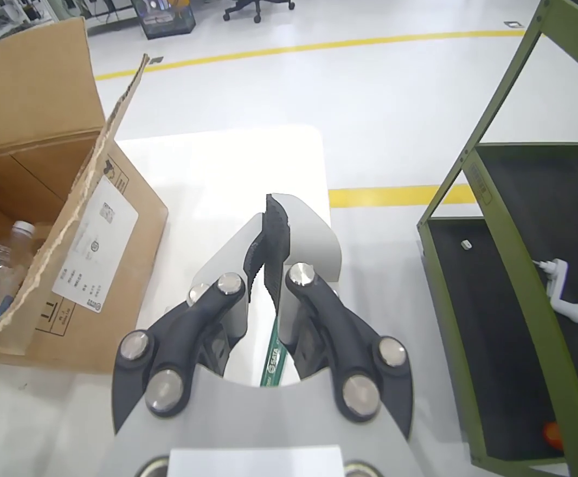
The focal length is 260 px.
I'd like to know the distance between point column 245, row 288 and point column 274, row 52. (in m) A straight line from point column 245, row 288 to point column 274, row 52 would be 2.23 meters long.
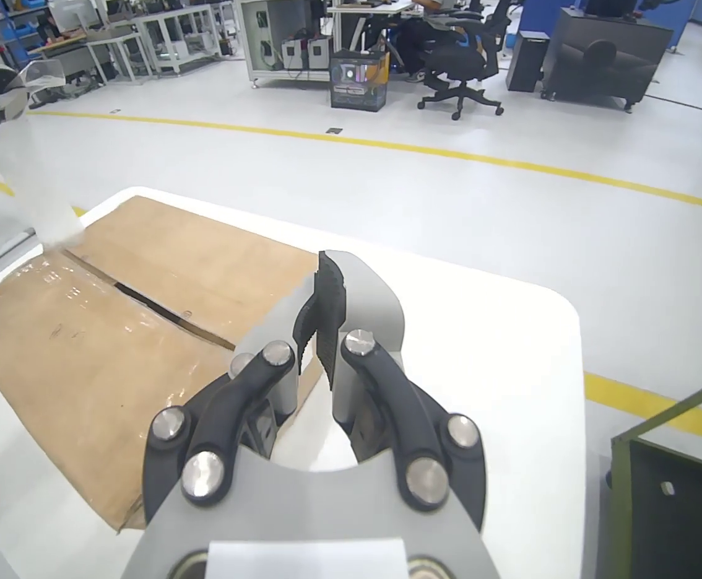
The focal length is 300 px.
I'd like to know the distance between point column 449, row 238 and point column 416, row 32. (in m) A straight line from point column 449, row 238 to point column 416, row 32 would be 2.62 meters long.
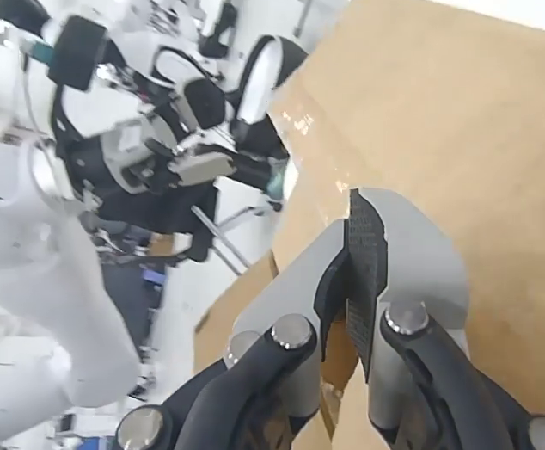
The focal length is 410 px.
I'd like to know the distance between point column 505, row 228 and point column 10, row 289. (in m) A straight line from point column 505, row 228 to point column 10, row 289 would be 0.46 meters long.
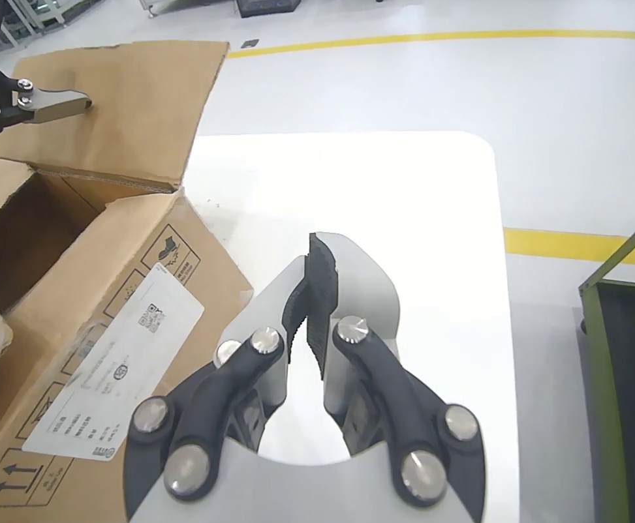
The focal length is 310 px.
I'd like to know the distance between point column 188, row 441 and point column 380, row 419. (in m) A straight line from point column 188, row 441 to point column 380, row 419 would be 0.04 meters long.
